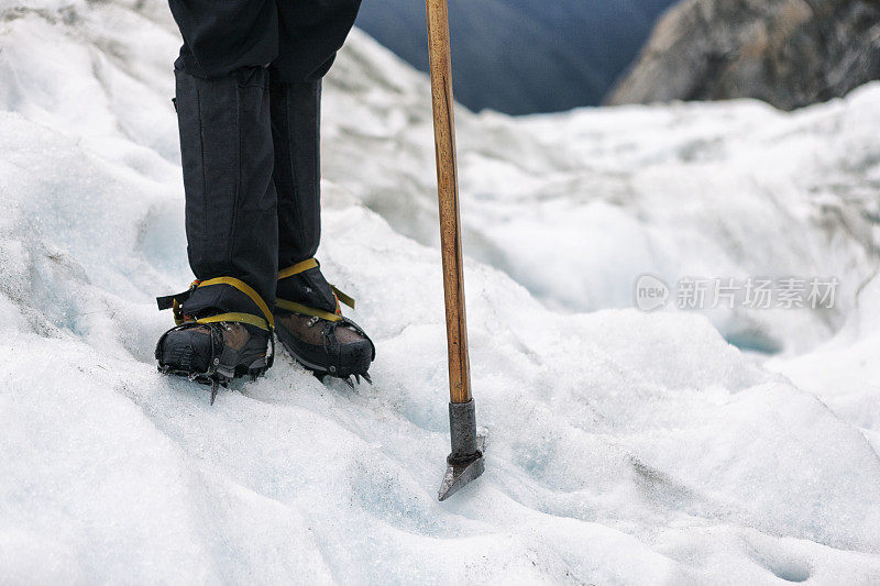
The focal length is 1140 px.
**Question:** How much distance lies between the black pant leg at column 229, row 179 and the yellow crampon strap at column 300, row 306, point to point?
**Answer:** Roughly 0.28 metres in a straight line.

**Question:** distance camera the black hiking boot at column 216, row 334
**Answer:** Close to 1.71 metres.

**Question:** How much is the width of the black pant leg at column 229, row 179?
**Answer:** It measures about 0.13 metres.

